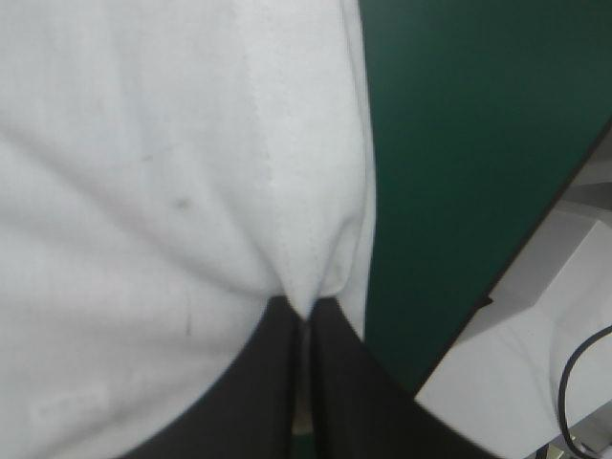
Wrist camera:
Input: How much more remote from the camera is the point at <557, 343> than the point at <426, 199>?
Output: 20.5 cm
Input: Estimate the true distance between the point at <463, 354> and the point at <426, 199>.
Output: 20.9 cm
Input: How long would a straight line from the point at <488, 150> to the point at <388, 128> be?
Output: 2.9 cm
